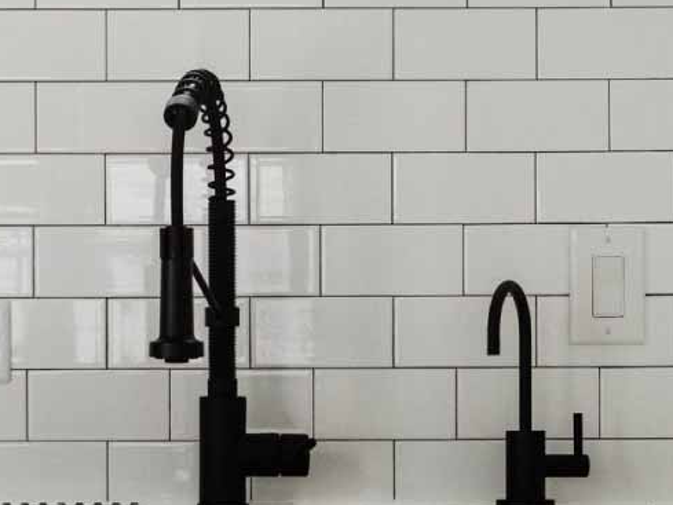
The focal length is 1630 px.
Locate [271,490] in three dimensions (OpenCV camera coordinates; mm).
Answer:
(-86, 315, 2146)

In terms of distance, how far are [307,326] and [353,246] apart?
123mm

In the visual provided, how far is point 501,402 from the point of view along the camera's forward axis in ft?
7.13

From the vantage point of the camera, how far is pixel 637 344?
2.17 m

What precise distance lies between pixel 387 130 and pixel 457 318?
0.27 m

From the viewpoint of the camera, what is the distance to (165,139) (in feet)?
7.12

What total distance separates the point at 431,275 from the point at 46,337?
0.52 meters

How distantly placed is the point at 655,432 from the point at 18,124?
3.09 ft

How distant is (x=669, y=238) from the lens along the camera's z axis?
2.18m

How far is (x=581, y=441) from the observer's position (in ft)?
6.86

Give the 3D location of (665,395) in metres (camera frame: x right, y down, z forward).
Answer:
(0.44, 0.19, 2.17)

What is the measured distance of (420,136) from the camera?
85.8 inches

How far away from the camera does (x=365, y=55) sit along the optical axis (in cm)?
218

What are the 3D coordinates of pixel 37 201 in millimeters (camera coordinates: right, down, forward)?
(-399, -68, 2163)

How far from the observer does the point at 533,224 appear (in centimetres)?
218

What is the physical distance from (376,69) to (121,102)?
1.13 ft

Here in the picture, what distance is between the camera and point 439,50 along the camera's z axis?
2.19 meters

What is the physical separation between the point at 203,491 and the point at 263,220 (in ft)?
1.25
